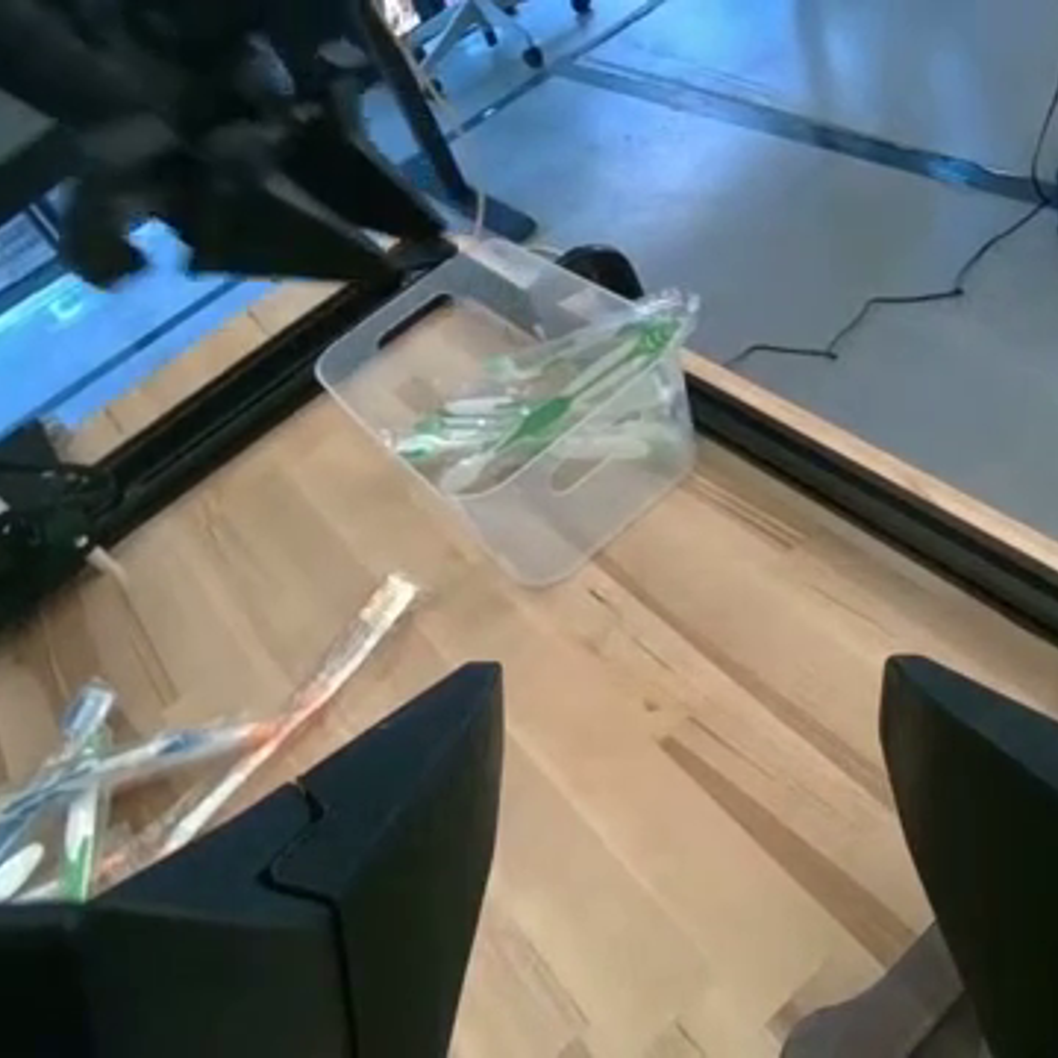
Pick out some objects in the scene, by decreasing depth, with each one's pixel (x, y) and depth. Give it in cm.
- clear plastic bin: [618, 439]; 49.3 cm
- wrapped toothbrush: [86, 815]; 46.0 cm

